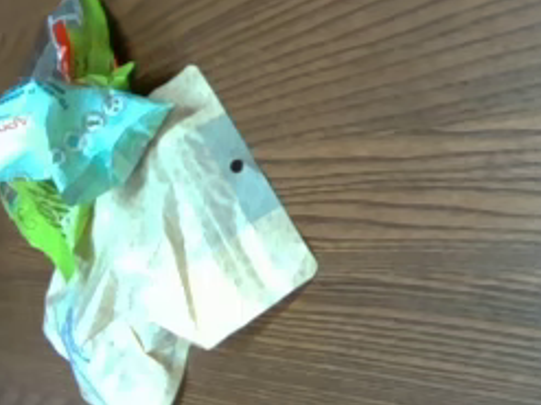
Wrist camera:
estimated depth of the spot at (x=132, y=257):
41.1 cm.
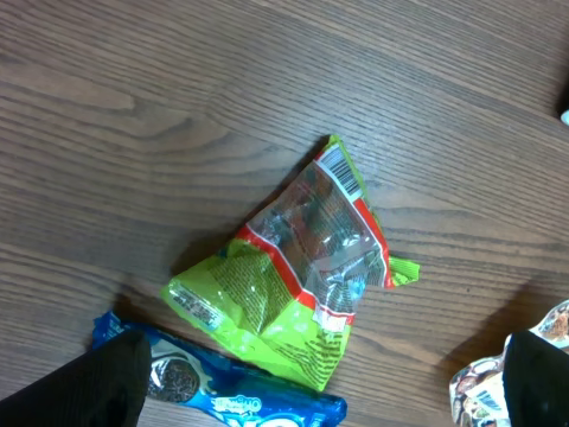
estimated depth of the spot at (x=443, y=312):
31.5 cm.
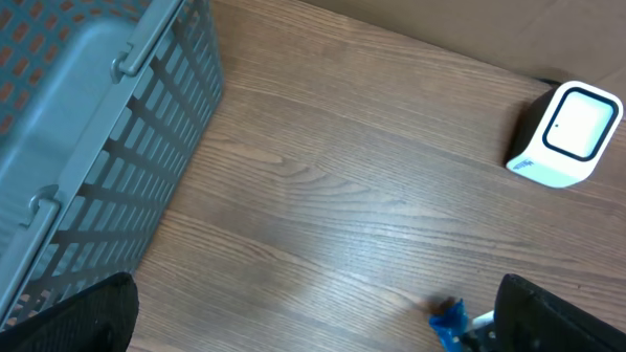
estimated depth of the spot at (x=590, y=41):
43.6 cm.
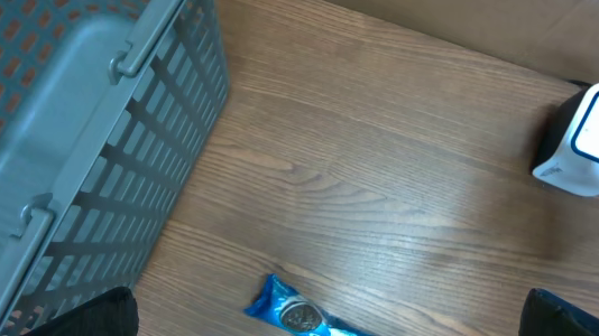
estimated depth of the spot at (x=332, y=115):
50.7 cm.
